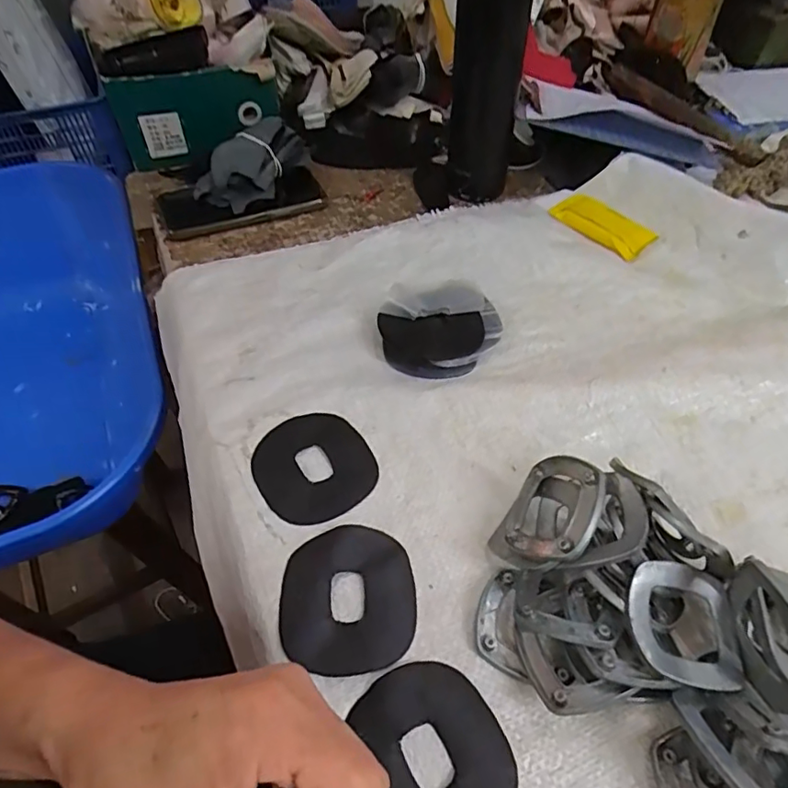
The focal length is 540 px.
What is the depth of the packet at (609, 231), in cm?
54.6
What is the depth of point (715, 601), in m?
0.269
